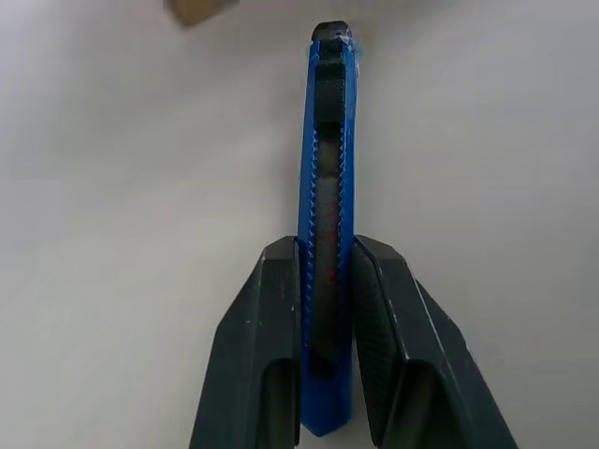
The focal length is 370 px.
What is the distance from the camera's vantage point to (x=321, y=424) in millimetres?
81

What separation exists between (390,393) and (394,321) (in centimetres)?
1.2

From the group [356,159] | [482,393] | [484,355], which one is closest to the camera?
[482,393]

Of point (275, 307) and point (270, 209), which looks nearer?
point (275, 307)

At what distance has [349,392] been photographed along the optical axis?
8.3cm

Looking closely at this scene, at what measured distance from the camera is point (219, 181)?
5.11 inches

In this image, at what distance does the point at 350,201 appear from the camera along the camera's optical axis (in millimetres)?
96

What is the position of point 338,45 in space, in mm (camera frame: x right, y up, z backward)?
(12, 56, -114)

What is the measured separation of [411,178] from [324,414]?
0.218 feet

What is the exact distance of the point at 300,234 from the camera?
95 mm

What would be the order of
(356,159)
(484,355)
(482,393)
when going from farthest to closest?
(356,159) > (484,355) > (482,393)

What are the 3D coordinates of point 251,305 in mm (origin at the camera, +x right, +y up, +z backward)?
(-9, -15, -68)

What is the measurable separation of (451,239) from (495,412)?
4.8cm

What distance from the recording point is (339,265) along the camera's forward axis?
0.09 m

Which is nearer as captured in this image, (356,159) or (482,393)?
(482,393)

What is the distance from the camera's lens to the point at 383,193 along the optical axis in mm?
106

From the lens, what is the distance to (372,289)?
0.07 m

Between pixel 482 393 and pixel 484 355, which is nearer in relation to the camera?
pixel 482 393

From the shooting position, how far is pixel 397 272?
7.4 centimetres

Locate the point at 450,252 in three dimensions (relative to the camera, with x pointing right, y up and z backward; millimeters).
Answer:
(39, -7, -94)

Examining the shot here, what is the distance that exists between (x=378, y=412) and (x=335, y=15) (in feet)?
0.46

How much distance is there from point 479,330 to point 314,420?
43 mm

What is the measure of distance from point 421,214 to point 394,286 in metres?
0.04
